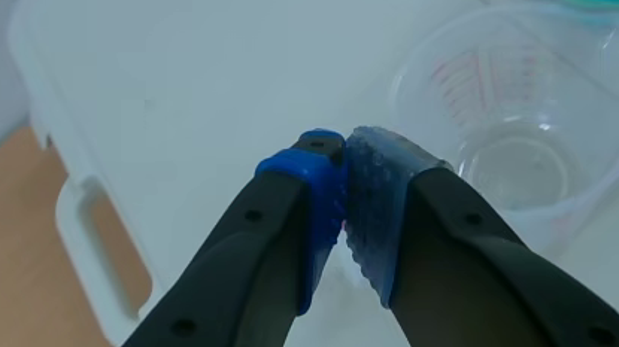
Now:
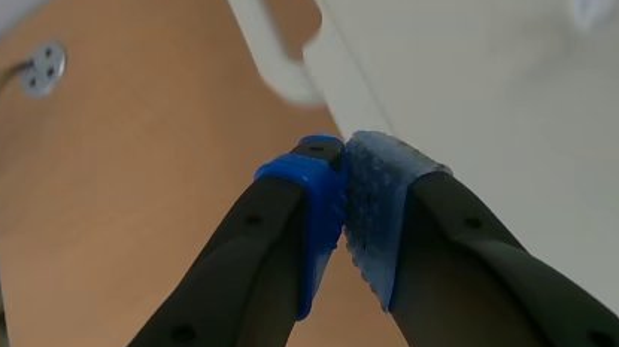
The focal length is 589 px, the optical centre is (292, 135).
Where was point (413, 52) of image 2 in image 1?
hidden
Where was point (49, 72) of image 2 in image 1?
out of view
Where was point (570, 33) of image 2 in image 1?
[346, 285]
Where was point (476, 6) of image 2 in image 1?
hidden
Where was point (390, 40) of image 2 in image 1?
hidden
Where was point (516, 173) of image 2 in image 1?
out of view
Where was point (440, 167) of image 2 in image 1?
on the gripper
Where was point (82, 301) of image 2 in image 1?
out of view
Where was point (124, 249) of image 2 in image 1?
out of view
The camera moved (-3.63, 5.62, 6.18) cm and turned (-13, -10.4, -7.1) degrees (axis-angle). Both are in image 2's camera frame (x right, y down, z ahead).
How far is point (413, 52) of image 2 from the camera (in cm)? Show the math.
In image 1: hidden, so can't triangulate
Depth ≈ 26.2 cm
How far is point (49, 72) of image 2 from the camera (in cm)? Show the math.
In image 1: out of view, so can't triangulate
Depth ≈ 70.5 cm
